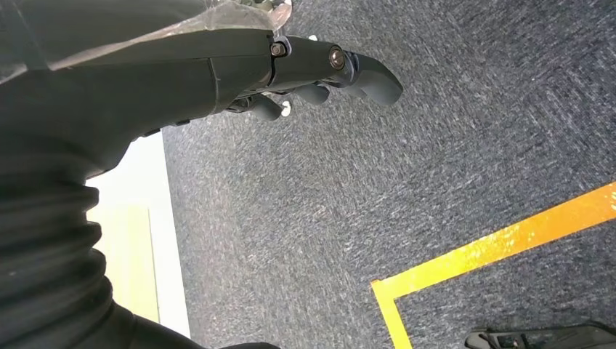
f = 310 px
Find which of the spot at pixel (264, 179) and the spot at pixel (525, 250) lies farther from the camera.

The spot at pixel (264, 179) lies farther out.

From the camera's point of view, is the spot at pixel (458, 309) more than 20 centimeters away? Yes or no?

Yes.

Work out how far the spot at pixel (211, 219) is from the camera's viewpoint. Measure in cm.

It's about 130.4 centimeters away.

